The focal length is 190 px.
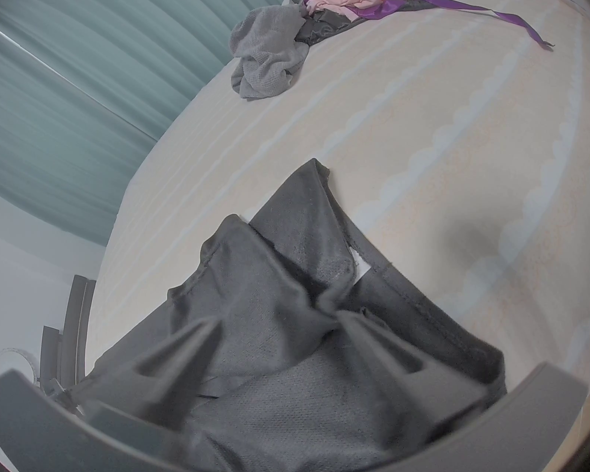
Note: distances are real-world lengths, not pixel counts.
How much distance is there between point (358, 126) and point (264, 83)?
18.1cm

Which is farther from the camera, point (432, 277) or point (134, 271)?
point (134, 271)

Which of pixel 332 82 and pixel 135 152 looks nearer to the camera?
pixel 332 82

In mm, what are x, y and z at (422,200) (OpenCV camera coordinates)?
(83, -21, 111)

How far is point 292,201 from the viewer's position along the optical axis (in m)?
0.15

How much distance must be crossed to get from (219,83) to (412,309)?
0.91 meters

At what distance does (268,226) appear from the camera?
6.11 inches

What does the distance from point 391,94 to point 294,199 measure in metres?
0.14

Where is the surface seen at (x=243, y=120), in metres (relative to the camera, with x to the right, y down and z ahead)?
(-0.086, -0.198, 0.288)

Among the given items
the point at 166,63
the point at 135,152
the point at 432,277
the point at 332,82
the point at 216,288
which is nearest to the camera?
the point at 432,277

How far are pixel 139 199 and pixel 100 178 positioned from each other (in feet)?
4.45

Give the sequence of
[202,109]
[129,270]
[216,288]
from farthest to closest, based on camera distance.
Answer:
[202,109], [129,270], [216,288]

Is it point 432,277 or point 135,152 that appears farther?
point 135,152

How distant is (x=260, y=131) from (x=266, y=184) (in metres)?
0.11

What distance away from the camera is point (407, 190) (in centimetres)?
11.9

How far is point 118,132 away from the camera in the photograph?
1.00 metres

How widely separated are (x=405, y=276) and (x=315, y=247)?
0.06 m

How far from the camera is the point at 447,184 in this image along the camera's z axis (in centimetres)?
10.4

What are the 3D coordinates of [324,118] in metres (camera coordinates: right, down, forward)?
(0.034, -0.124, 0.184)

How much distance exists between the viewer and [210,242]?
0.611 ft

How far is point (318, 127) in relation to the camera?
184 mm

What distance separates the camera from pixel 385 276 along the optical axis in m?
0.11

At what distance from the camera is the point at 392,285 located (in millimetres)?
105
